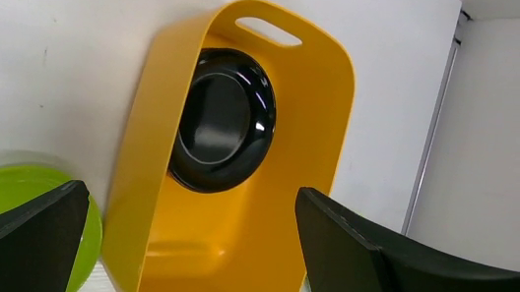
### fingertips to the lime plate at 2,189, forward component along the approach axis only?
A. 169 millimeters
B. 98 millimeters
B.

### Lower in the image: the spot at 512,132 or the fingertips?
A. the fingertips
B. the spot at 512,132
A.

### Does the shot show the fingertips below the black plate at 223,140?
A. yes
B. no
A.

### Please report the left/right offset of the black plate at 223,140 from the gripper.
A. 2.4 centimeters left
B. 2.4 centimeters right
B.

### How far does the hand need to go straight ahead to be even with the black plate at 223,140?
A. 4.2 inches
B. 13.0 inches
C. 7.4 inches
C.

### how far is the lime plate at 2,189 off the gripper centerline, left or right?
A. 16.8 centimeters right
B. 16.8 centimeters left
B.

